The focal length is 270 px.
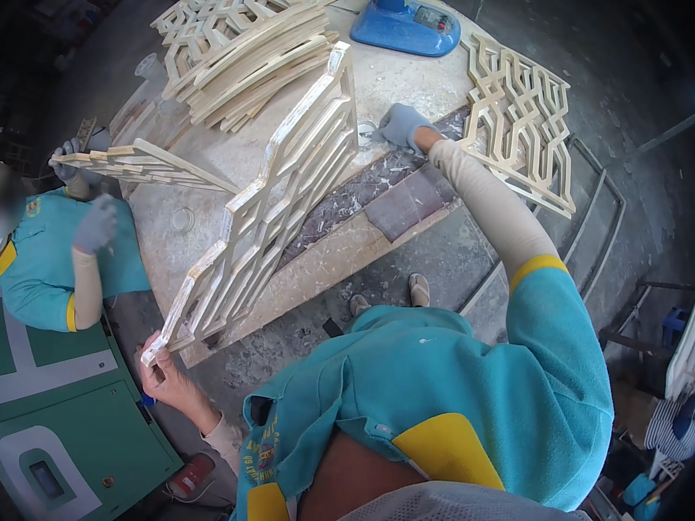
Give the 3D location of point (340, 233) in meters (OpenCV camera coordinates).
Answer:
(-0.014, -0.056, 0.551)

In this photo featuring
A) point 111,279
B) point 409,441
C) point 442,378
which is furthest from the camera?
point 111,279

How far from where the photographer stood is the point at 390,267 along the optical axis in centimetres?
137.2

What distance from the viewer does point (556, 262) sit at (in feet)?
0.762

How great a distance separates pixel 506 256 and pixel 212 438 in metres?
0.478

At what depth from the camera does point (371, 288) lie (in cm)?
138.0

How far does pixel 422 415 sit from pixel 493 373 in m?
0.064

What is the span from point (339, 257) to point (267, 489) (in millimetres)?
441

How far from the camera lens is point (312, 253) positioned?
0.556 meters

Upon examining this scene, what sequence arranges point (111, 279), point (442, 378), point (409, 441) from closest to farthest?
point (409, 441) → point (442, 378) → point (111, 279)

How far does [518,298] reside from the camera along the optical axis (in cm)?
24.1

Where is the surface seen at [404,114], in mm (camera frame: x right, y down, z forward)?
(95, -236, 380)

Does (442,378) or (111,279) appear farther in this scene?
(111,279)

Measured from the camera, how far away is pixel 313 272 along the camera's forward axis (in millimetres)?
548

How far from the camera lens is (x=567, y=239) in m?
1.195

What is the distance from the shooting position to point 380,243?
0.526 metres

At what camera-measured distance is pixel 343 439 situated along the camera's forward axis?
0.183 meters

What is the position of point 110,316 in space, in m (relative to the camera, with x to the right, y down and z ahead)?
(-2.169, 0.512, 1.690)

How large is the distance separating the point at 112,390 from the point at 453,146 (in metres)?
2.253

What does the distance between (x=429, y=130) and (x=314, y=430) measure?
1.354 ft

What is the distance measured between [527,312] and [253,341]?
4.986ft
